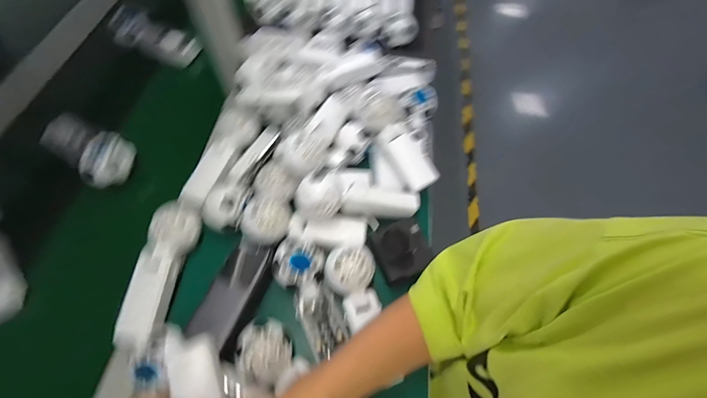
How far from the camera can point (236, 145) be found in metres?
0.509

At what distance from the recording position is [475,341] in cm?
29.7

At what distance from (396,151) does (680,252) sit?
13.73 inches

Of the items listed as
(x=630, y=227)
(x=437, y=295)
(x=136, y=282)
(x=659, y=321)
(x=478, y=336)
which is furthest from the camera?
(x=136, y=282)

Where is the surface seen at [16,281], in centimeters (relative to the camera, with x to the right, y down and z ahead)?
(-45.3, 11.1, 43.2)

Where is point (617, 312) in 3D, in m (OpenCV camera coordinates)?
(0.154, 0.066, 0.188)

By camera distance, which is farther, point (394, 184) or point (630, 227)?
point (394, 184)

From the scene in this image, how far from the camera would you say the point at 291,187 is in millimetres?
464

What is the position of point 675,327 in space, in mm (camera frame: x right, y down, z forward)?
(164, 66, 164)

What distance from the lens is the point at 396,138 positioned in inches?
18.99

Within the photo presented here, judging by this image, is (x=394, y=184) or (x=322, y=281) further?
(x=394, y=184)

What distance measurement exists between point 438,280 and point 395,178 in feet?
0.612

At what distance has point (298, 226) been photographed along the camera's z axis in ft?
1.478

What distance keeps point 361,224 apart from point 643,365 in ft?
1.070

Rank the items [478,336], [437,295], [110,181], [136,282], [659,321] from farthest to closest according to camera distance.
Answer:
[110,181] → [136,282] → [437,295] → [478,336] → [659,321]

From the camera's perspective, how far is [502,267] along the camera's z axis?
28.9 cm

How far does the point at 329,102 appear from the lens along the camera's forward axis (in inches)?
21.14

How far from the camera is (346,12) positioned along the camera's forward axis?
0.699m

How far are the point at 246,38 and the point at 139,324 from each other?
0.545 meters

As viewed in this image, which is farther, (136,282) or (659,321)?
(136,282)

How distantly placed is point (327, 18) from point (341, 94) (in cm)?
20.4

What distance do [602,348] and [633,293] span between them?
0.037 meters

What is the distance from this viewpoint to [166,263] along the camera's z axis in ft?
1.351
